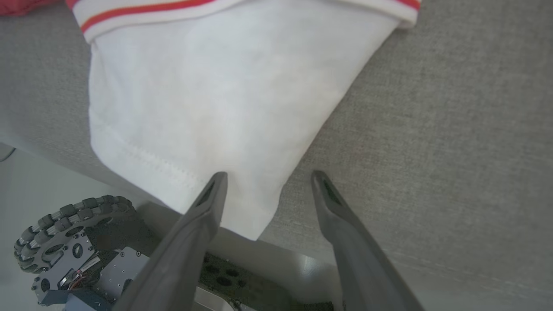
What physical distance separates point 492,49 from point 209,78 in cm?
11.0

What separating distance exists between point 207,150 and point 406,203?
0.093 metres

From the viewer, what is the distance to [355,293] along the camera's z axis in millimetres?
60

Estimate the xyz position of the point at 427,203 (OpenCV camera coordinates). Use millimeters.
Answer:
(64, 20, 88)

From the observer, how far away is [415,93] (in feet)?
0.262

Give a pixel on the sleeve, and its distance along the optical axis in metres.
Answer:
(207,95), 0.096 metres

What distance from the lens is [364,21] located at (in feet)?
0.239

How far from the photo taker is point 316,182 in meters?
0.092

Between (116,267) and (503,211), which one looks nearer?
(503,211)

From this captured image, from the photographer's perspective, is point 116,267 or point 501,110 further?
point 116,267

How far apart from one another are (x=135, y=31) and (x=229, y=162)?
7.3 centimetres

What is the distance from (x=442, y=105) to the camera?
0.078m

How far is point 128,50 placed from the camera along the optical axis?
95 mm

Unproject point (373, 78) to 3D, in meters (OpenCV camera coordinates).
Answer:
(0.039, -0.030, 0.083)

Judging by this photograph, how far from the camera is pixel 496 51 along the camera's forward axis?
7.2 cm

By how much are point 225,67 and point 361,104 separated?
5.9 cm

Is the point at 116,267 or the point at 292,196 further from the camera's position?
the point at 116,267

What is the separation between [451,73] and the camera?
7.6cm
